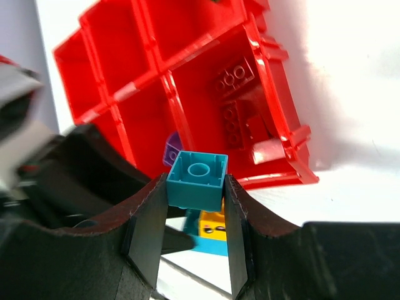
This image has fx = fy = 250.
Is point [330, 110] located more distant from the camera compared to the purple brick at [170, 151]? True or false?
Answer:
False.
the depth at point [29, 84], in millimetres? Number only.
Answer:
147
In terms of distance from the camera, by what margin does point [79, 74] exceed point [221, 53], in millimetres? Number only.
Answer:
182
